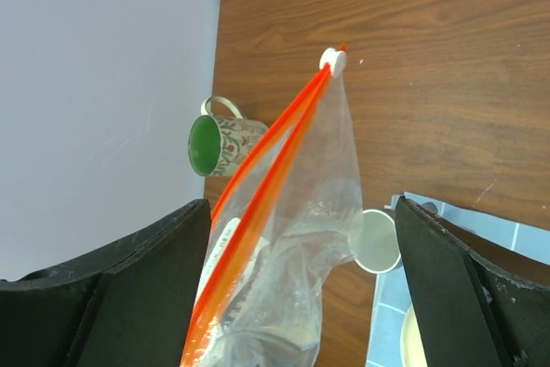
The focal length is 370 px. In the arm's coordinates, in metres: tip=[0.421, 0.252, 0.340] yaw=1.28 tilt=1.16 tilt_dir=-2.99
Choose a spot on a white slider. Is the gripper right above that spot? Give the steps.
White slider: at (332, 61)
Spot straight below the gripper: (522, 199)
Gap right in the picture ~ -0.022 m
Gap up in the picture ~ 0.078 m
Picture right, in the arm's axes = (cos(yaw), sin(yaw)) = (cos(1.28), sin(1.28)) = (0.287, 0.958)
Picture up, in the arm's axes = (-sin(yaw), cos(yaw)) = (-0.958, 0.287)
Move = gap right * picture right + gap up * picture up = -0.022 * (0.287, 0.958) + 0.078 * (-0.958, 0.287) = (-0.081, 0.001) m
New position = tip + move = (0.421, 0.252) + (-0.081, 0.001) = (0.340, 0.253) m
Length of the move = sqrt((-0.081)**2 + 0.001**2) = 0.081 m
Lined up (within 0.02 m)? 0.081 >= 0.02, so no
